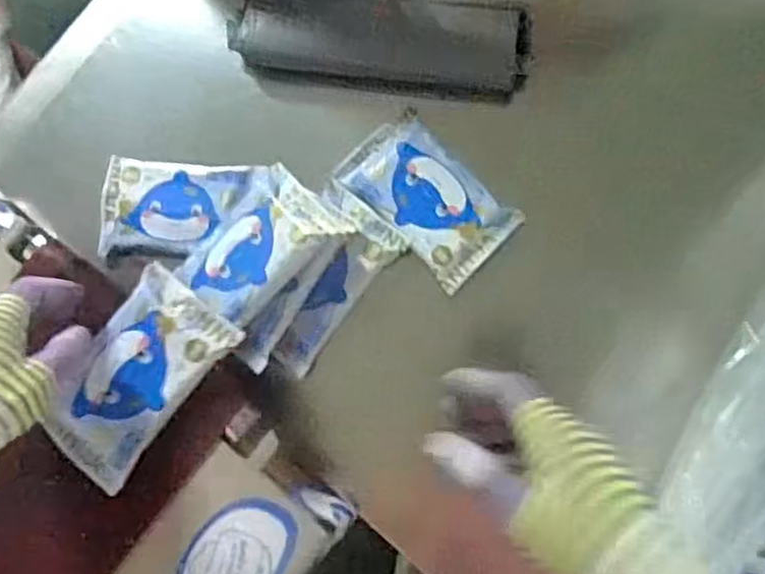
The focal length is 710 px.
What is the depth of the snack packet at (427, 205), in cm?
59.1
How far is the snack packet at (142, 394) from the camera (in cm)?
50.5
